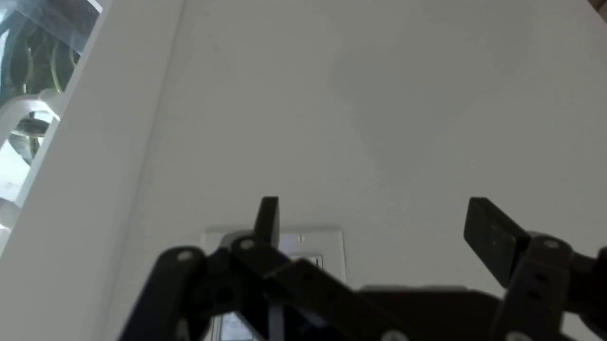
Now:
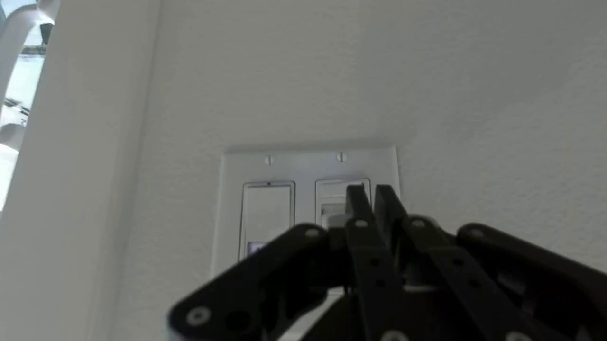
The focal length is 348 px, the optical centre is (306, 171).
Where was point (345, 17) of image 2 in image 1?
[305, 132]
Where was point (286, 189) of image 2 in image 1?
hidden
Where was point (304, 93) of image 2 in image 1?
[272, 186]
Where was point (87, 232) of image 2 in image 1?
[75, 299]
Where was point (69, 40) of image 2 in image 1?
[74, 130]
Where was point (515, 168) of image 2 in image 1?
[426, 250]
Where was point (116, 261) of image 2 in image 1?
[100, 326]
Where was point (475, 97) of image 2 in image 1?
[397, 196]
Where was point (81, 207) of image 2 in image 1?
[71, 276]
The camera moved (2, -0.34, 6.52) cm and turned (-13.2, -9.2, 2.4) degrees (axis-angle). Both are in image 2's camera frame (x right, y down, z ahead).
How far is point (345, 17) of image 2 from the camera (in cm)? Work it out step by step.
Same point in image 1: (305, 132)
Lens distortion: small
Without the rotation = (305, 132) rotated by (13.2, 9.2, -2.4) degrees = (360, 45)
Shift in y = 45 - 17 = 28 px
Pixels from centre = 45 - 171 = -126 px
Depth = (focal length · move down - pixels from centre · move ahead) / shift = (348 · (-0.34) - (-126) · 6.52) / 28 = (-118.32 - (-821.52)) / 28 = 703.2 / 28 = 25.1 cm
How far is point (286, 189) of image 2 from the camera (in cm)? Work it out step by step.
Same point in image 1: hidden, so can't triangulate
Estimated depth ≈ 21.6 cm
